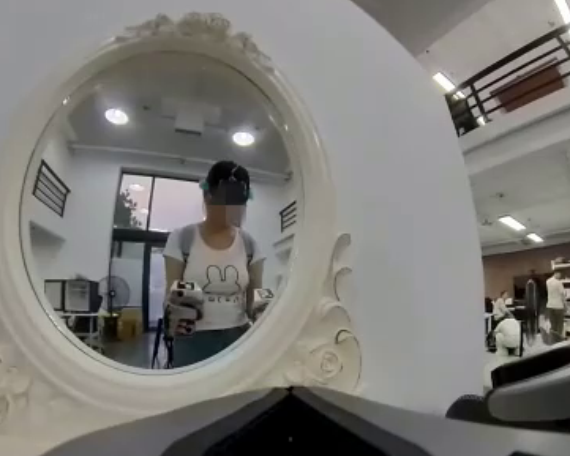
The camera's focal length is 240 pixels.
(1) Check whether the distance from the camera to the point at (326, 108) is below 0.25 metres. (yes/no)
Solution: No.
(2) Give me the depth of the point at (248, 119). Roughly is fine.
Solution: 0.46 metres.
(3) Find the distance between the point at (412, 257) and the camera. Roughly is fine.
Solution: 0.55 metres.
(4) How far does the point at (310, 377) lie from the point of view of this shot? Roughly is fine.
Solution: 0.32 metres.
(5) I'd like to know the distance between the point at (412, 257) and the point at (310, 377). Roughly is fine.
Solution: 0.40 metres.
